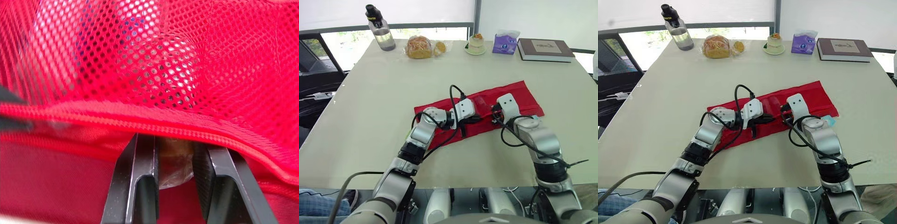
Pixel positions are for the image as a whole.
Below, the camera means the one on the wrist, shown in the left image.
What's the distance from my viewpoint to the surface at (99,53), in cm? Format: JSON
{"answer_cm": 9.3}

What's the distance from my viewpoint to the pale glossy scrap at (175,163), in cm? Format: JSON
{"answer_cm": 7.8}

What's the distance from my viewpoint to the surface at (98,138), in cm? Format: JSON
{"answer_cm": 9.0}

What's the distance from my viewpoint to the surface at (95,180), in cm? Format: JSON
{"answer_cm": 9.4}

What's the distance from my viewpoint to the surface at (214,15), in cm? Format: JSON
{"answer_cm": 11.7}

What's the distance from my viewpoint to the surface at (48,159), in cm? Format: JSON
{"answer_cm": 9.4}

